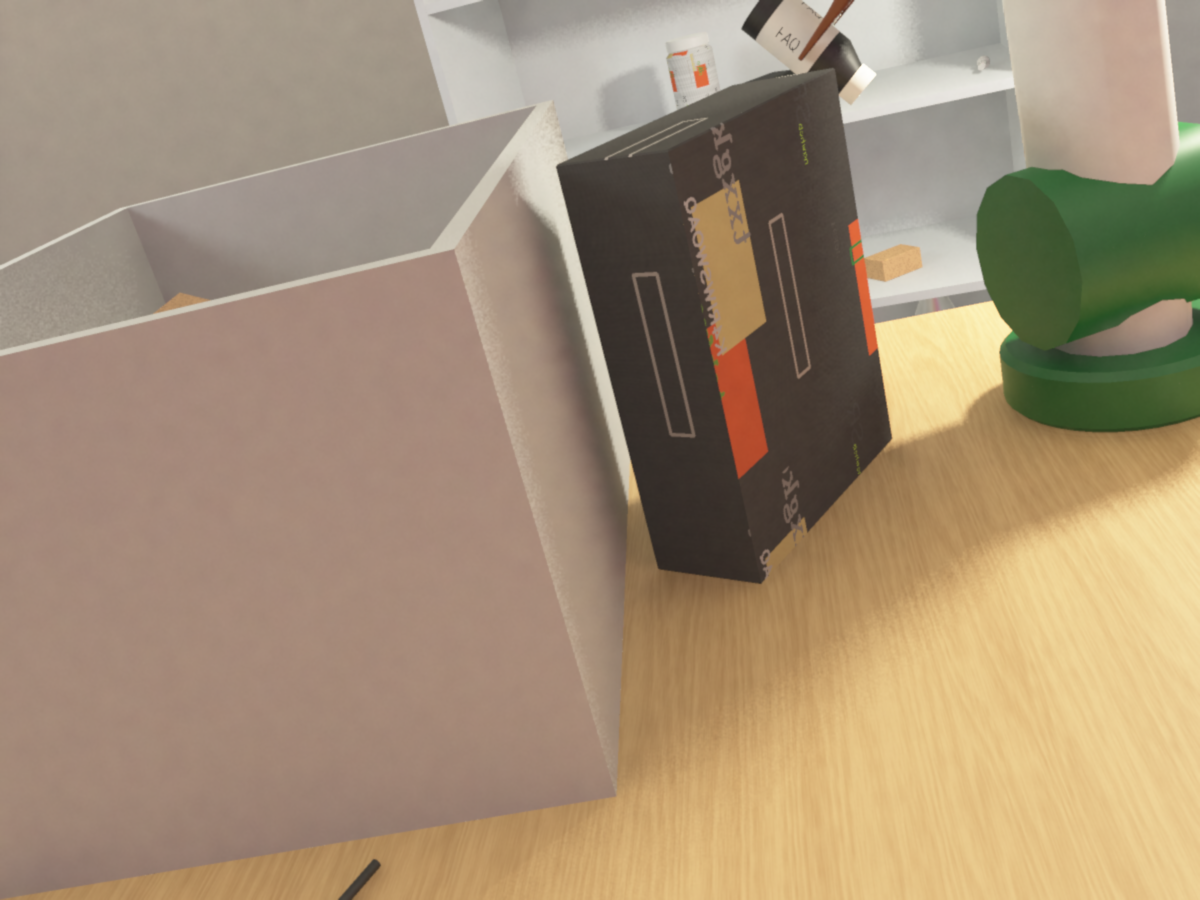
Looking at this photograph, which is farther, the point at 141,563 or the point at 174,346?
the point at 141,563

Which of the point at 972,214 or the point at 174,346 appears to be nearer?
the point at 174,346

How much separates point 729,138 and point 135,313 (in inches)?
16.72

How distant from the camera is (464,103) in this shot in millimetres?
1492

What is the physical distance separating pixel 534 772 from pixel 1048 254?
0.38 metres

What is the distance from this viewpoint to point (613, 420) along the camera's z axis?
691 millimetres

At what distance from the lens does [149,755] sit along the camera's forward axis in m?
0.44

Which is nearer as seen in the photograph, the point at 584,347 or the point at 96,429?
the point at 96,429

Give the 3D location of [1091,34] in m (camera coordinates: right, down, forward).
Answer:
(0.241, -0.203, 0.560)

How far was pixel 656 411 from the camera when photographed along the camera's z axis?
0.55m

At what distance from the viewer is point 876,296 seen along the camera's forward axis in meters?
1.46

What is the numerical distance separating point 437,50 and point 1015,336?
97.4 cm

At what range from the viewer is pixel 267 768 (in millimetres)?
443

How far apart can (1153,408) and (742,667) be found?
10.76 inches

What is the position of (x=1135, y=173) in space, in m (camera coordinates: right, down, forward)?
(0.271, -0.140, 0.580)

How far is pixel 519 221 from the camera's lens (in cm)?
49.6

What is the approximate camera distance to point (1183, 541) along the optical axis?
506 mm

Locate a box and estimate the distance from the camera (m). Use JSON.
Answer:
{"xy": [733, 318], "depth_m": 0.524}
